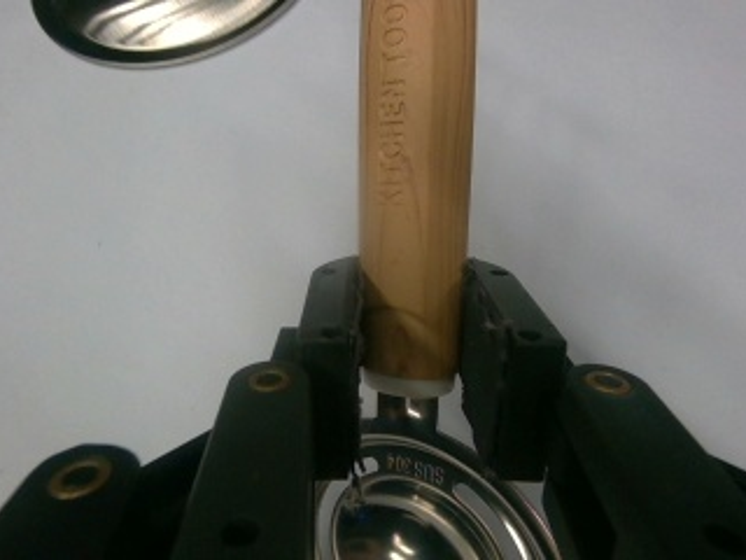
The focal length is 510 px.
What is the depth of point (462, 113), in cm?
9.2
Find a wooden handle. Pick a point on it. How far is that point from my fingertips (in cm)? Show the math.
Where the fingertips would meet: at (398, 309), depth ~ 11.2 cm
Wooden handle: at (418, 31), depth ~ 8.9 cm
Ahead = object depth - fingertip depth = 8.9 - 11.2 = -2.3 cm
Right of the fingertips ~ 0.2 cm
Down from the fingertips ~ -5.0 cm
Distance = sqrt(ahead**2 + right**2 + down**2) = sqrt((-2.3)**2 + 0.2**2 + (-5.0)**2) = 5.5 cm
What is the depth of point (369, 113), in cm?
9.4
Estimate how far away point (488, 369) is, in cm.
8.1
